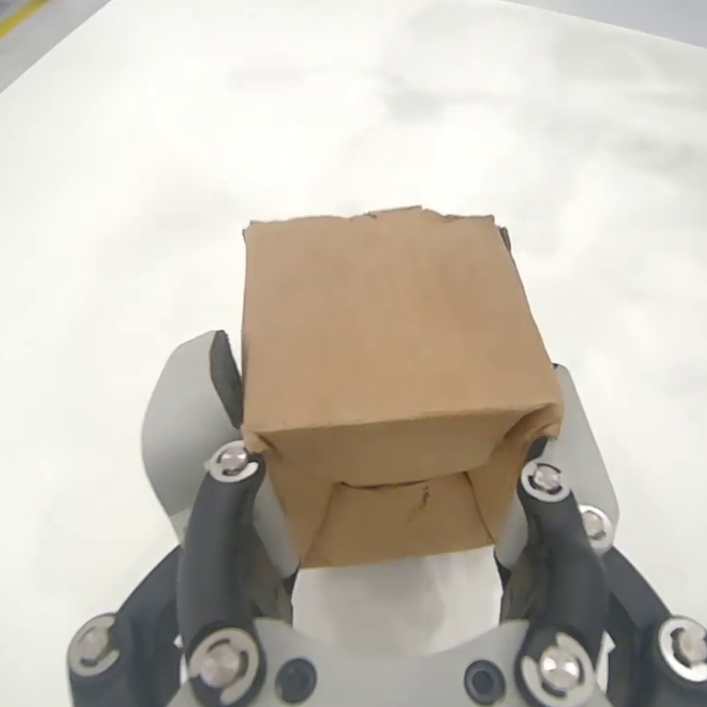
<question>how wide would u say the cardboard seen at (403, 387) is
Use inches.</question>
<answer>That'd be about 3 inches.</answer>
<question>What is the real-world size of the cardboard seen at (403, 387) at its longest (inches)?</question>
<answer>I make the cardboard seen at (403, 387) about 4 inches.</answer>
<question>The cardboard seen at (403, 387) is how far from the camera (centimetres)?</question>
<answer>The depth is 10 centimetres.</answer>
